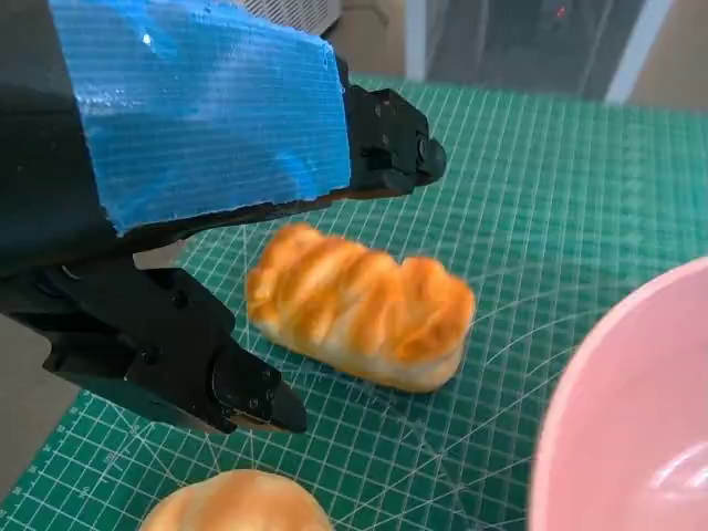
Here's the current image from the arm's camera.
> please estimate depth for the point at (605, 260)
Roughly 0.248 meters.
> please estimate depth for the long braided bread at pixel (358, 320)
Roughly 0.193 meters.
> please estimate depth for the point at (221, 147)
Roughly 0.063 meters.
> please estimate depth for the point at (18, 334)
Roughly 0.256 meters.
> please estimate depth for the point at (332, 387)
Roughly 0.220 meters.
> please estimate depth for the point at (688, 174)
Roughly 0.280 meters.
